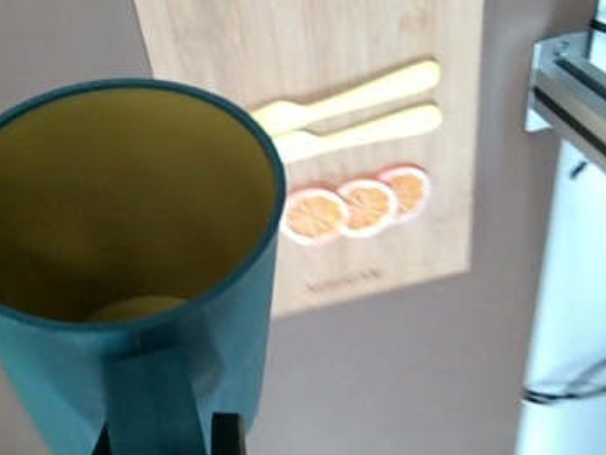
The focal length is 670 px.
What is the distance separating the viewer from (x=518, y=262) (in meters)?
0.687

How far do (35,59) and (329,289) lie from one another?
1.081ft

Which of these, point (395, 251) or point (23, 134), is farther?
point (395, 251)

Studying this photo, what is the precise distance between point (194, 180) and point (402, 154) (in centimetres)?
37.9

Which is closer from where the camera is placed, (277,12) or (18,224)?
(18,224)

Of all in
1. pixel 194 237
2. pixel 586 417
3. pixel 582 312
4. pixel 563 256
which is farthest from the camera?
pixel 586 417

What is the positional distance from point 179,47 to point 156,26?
0.021 m

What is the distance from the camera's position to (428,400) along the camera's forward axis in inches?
31.20

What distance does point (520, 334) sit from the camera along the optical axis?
2.488ft

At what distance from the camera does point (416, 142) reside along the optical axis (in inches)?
21.63

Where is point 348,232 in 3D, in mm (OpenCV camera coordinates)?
(38, 4, 587)

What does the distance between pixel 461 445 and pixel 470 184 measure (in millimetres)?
415

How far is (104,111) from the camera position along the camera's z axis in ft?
0.599

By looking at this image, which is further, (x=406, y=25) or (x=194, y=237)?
(x=406, y=25)

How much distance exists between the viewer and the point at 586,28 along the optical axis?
0.542m

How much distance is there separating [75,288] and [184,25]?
0.276 metres

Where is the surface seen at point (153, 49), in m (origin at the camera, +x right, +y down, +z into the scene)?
(-0.102, -0.122, 0.447)

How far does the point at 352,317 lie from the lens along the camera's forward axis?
67.5 cm

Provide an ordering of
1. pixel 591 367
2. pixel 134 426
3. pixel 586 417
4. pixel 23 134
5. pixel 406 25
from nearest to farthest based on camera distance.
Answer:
pixel 134 426
pixel 23 134
pixel 406 25
pixel 591 367
pixel 586 417

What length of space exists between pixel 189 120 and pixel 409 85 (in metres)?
0.353

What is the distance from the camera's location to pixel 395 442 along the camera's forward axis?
82.6cm

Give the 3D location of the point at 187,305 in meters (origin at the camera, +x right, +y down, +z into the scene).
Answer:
(-0.024, 0.016, 0.137)

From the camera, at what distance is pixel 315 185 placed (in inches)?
21.68
